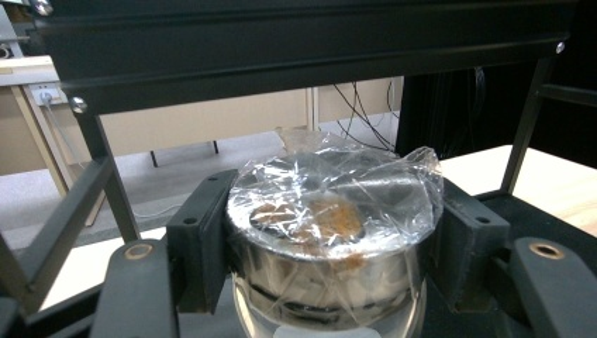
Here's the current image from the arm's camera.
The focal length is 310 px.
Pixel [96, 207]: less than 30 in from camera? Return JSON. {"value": false}
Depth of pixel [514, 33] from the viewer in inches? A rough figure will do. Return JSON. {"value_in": 10}
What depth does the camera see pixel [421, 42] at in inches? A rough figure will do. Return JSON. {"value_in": 9}
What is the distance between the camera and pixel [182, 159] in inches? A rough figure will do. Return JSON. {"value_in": 85}
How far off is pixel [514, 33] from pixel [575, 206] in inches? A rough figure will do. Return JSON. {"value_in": 9}
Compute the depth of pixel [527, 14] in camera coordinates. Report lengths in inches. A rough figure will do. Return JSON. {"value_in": 10}
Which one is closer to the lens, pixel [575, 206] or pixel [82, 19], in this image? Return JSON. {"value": "pixel [82, 19]"}
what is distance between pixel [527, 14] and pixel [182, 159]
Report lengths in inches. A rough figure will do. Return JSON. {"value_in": 85}
